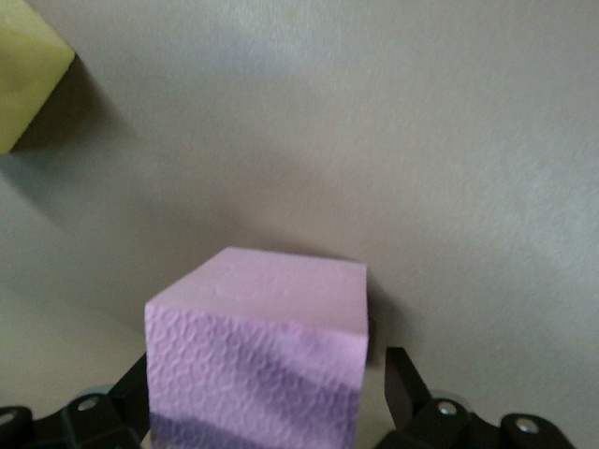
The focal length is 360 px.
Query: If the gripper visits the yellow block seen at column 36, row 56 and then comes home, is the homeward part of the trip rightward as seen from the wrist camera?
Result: Yes.
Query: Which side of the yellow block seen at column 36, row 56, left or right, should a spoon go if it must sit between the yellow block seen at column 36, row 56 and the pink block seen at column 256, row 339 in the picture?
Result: Right.
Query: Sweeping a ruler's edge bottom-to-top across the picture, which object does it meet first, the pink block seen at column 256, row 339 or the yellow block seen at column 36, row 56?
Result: The pink block.
